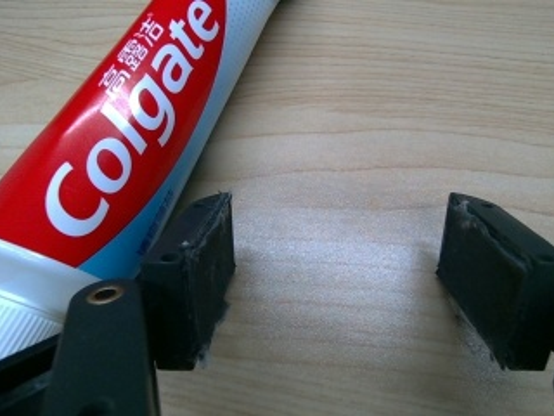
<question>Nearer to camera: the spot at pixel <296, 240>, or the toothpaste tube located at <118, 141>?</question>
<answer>The toothpaste tube located at <118, 141> is the nearer one.</answer>
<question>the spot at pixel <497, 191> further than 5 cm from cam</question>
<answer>yes</answer>
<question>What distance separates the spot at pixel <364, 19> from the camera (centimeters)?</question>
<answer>About 16.1 cm.</answer>
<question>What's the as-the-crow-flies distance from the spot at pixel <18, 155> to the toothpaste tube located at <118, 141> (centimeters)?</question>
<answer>Around 7.2 cm, point to point.</answer>
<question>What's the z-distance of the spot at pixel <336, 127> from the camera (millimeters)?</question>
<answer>The depth is 133 mm.</answer>
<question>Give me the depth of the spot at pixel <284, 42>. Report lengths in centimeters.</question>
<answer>Somewhere near 15.7 cm.</answer>
